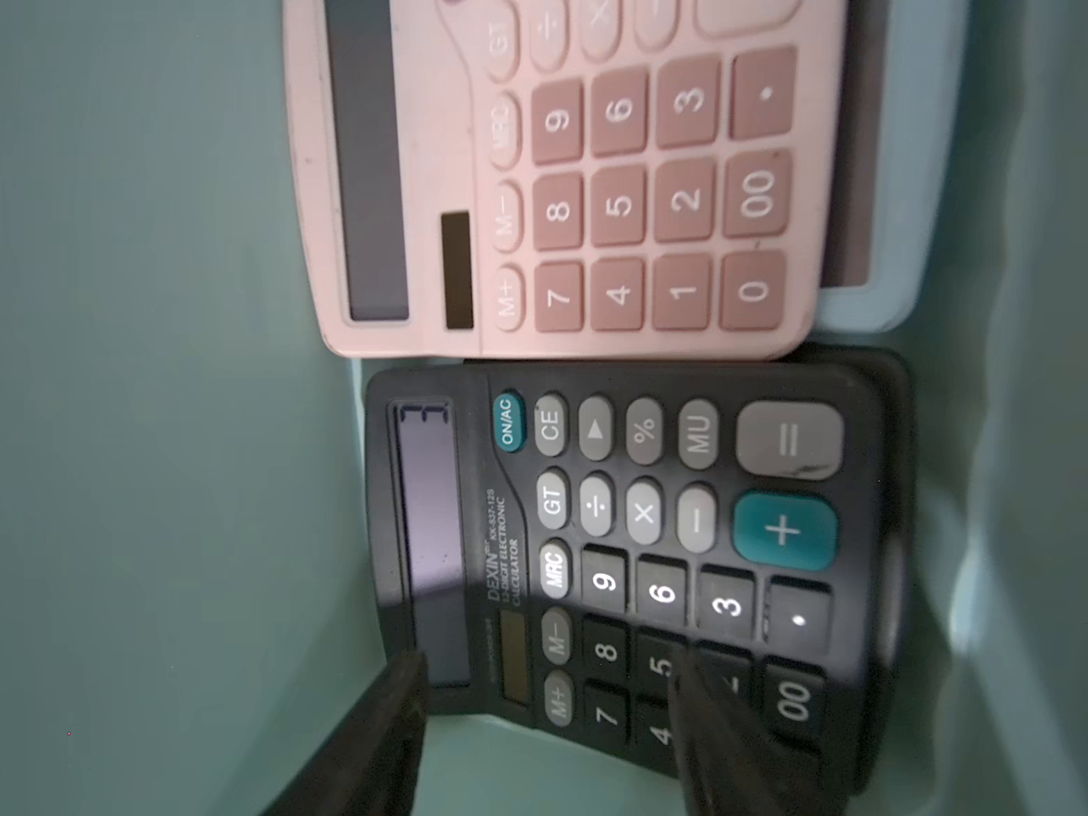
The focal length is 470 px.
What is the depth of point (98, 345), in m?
0.100
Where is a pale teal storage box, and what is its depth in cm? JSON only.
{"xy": [146, 626], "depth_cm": 10.9}
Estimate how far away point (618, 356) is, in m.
0.126
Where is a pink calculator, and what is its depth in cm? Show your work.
Location: (562, 166)
Edge pixels: (294, 179), (830, 179)
Size in the image = 830 - 294 = 536 px
True size ≈ 14.4 cm
Distance from the camera = focal length × true size / size in the image = 470 × 14.4 / 536 = 12.6 cm
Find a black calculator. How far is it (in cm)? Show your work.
Location: (609, 513)
Edge pixels: (375, 574), (905, 574)
Size in the image = 905 - 375 = 530 px
True size ≈ 15.6 cm
Distance from the camera = focal length × true size / size in the image = 470 × 15.6 / 530 = 13.8 cm
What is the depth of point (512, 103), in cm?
12.1
